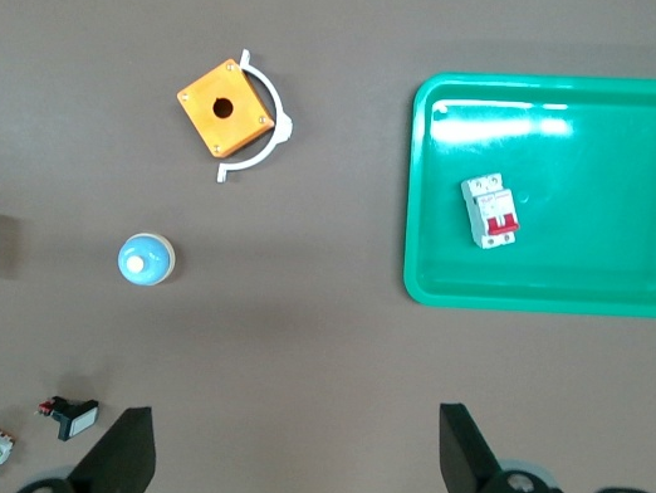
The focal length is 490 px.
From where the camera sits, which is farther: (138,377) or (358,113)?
(138,377)

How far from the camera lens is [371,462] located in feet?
2.049

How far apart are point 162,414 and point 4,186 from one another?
347 millimetres

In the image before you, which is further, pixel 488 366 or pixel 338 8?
pixel 488 366

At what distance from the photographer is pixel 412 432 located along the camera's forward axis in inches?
24.23

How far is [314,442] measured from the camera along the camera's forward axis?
624 mm

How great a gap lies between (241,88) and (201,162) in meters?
0.117

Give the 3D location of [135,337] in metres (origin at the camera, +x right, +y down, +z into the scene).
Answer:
(-0.244, 0.115, 0.616)

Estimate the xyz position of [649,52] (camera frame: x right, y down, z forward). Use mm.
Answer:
(358, -217, 532)

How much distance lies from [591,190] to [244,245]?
412 mm

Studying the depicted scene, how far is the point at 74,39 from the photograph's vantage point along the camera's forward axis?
1.846 feet

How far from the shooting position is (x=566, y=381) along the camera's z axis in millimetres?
595

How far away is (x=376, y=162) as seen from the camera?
0.567 metres

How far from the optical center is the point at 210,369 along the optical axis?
0.617m

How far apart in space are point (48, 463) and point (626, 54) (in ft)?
2.872

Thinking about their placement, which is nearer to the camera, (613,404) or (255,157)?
(255,157)

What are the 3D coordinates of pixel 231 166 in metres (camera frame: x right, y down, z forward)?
(-0.110, -0.092, 0.557)

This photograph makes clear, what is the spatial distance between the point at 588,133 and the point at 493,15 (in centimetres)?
17.2

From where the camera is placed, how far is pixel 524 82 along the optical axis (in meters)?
0.518

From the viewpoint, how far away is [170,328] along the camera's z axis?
611 mm

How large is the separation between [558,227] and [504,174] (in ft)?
0.294
